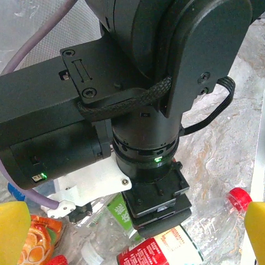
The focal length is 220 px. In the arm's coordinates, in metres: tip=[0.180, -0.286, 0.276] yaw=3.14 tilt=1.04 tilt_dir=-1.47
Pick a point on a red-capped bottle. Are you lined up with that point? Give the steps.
Red-capped bottle: at (224, 212)
Going straight down, the gripper lands at: (166, 252)
Offset right in the image: about 0.088 m
Offset up in the image: about 0.056 m
Image right, in the arm's axes = (cos(yaw), sin(yaw)) = (cos(3.14), sin(3.14)) = (-1.000, 0.002)
Image up, in the arm's axes = (-sin(yaw), cos(yaw)) = (-0.002, -1.000)
Move = offset right * image right + offset up * image up = 0.088 * (-1.000, 0.002) + 0.056 * (-0.002, -1.000) = (-0.088, -0.056) m
Goal = tip + move = (0.180, -0.286) + (-0.088, -0.056) = (0.092, -0.342) m
Distance to move = sqrt((-0.088)^2 + (-0.056)^2) = 0.104 m
Lined up (within 0.02 m)? 0.104 >= 0.02, so no
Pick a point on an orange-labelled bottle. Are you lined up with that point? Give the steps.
Orange-labelled bottle: at (42, 243)
Going straight down, the gripper lands at: (166, 252)
Offset right in the image: about -0.167 m
Offset up in the image: about 0.014 m
Image right, in the arm's axes = (cos(yaw), sin(yaw)) = (cos(3.14), sin(3.14)) = (-1.000, 0.002)
Image up, in the arm's axes = (-sin(yaw), cos(yaw)) = (-0.002, -1.000)
Move = offset right * image right + offset up * image up = -0.167 * (-1.000, 0.002) + 0.014 * (-0.002, -1.000) = (0.167, -0.014) m
Goal = tip + move = (0.180, -0.286) + (0.167, -0.014) = (0.347, -0.300) m
Distance to move = sqrt(0.167^2 + (-0.014)^2) = 0.168 m
Lined up (within 0.02 m)? 0.168 >= 0.02, so no
